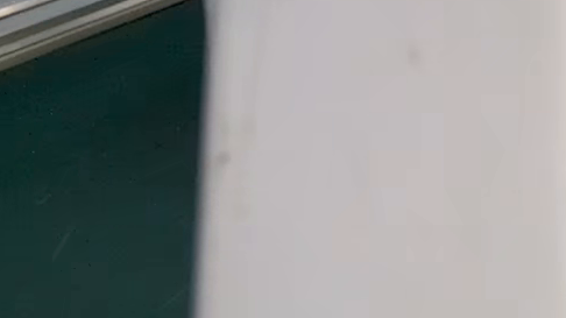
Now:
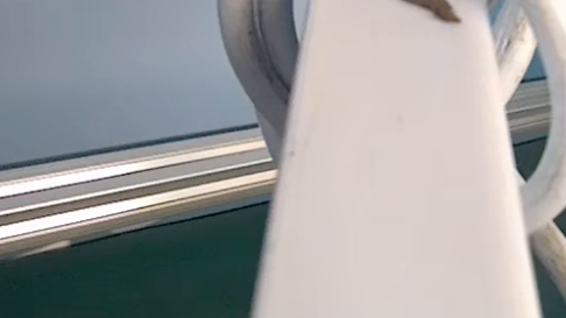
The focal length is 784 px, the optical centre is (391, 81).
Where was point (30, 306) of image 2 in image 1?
out of view
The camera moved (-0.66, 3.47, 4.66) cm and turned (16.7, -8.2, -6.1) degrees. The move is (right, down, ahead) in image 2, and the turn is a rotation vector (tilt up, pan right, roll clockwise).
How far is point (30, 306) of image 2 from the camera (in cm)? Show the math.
Match in image 1: out of view, so can't triangulate
Depth ≈ 44.0 cm
